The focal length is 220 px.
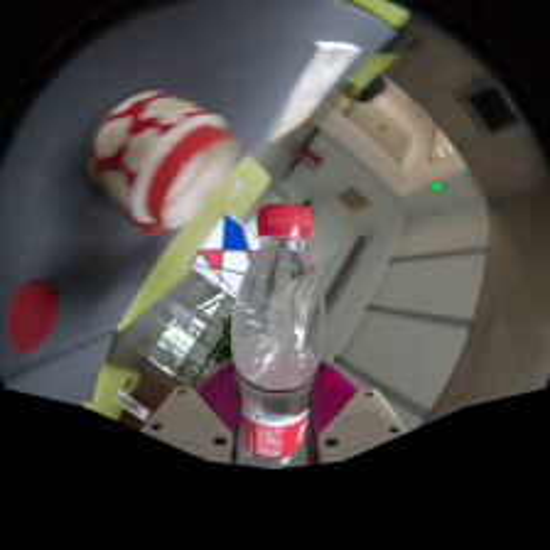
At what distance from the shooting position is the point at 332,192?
17.539ft

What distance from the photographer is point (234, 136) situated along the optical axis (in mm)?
308

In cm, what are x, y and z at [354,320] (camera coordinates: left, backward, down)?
(-161.2, -409.2, 93.5)

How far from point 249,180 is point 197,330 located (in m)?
4.973

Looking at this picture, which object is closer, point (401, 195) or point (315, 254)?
point (401, 195)

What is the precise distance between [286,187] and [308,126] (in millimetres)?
3362

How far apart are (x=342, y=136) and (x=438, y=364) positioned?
14.927ft

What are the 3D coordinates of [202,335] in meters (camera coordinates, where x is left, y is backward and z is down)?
(1.807, -4.984, 1.511)

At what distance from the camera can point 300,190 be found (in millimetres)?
6068

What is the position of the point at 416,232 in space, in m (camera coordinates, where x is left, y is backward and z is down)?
(-3.127, -3.957, -0.939)

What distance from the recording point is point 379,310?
373.5 centimetres

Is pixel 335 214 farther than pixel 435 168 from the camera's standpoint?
Yes

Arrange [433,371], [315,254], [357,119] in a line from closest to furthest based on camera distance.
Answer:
1. [433,371]
2. [357,119]
3. [315,254]

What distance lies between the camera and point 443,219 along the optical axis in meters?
3.260

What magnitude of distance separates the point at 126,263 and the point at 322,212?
661.5cm

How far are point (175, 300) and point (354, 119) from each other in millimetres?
7733

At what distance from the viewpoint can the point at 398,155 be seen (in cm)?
570.2

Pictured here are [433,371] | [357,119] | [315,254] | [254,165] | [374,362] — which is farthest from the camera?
[315,254]

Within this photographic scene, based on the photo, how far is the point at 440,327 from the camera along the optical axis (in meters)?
2.252

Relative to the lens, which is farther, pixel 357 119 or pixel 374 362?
pixel 357 119

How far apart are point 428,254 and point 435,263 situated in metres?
0.361

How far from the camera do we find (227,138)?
0.375 feet

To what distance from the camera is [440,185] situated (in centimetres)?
296.1
